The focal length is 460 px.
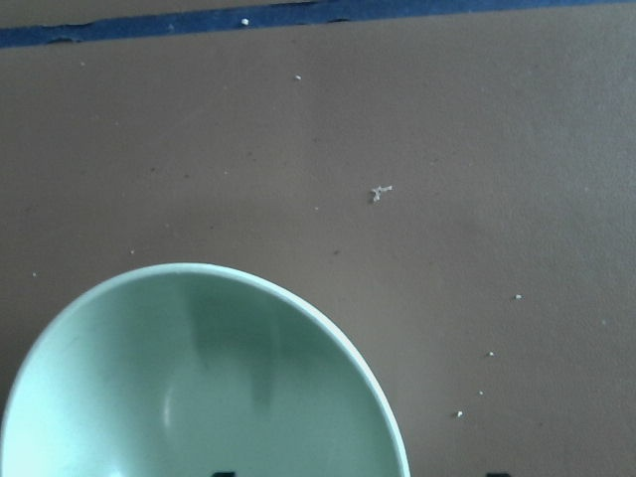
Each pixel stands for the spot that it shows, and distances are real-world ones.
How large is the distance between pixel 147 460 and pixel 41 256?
10.7 cm

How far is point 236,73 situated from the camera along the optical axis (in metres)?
0.200

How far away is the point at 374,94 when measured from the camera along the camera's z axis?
0.619 feet

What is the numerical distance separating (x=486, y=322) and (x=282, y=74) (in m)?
0.132

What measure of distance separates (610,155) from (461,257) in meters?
0.066

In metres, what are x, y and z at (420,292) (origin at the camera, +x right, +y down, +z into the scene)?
(0.041, 0.022, 0.184)

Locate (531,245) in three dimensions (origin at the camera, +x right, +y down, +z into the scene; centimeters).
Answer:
(8.1, 0.3, 17.7)

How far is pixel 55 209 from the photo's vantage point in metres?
0.216

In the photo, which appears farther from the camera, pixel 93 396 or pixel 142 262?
pixel 142 262

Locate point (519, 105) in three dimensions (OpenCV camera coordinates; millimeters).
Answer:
(77, -51, 178)

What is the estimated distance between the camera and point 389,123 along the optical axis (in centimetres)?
18.7

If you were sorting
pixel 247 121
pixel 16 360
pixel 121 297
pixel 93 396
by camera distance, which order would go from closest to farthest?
pixel 121 297 → pixel 93 396 → pixel 247 121 → pixel 16 360

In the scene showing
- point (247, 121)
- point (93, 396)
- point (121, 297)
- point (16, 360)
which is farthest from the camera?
point (16, 360)

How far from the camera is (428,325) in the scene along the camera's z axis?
0.602ft

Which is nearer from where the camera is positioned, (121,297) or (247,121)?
(121,297)

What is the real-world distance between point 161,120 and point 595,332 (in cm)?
19.9

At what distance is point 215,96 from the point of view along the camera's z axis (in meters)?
0.202

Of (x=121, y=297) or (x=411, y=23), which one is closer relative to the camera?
(x=121, y=297)

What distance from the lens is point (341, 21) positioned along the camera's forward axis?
0.191 m

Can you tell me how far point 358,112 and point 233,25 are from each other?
0.225 ft

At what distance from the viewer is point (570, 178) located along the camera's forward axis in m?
0.174

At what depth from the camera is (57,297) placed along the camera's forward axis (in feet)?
0.707

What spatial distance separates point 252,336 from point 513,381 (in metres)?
0.102
